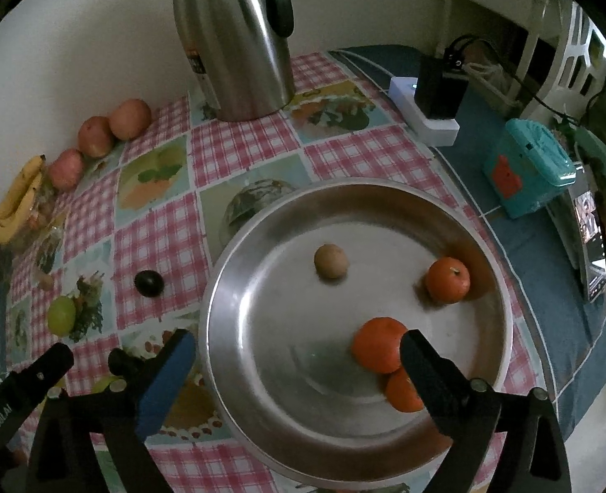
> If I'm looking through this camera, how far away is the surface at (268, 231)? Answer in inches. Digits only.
7.9
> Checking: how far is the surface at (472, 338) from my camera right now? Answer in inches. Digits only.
6.3
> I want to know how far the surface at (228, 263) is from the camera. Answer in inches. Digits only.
7.2
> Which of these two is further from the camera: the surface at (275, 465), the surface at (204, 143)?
surface at (204, 143)
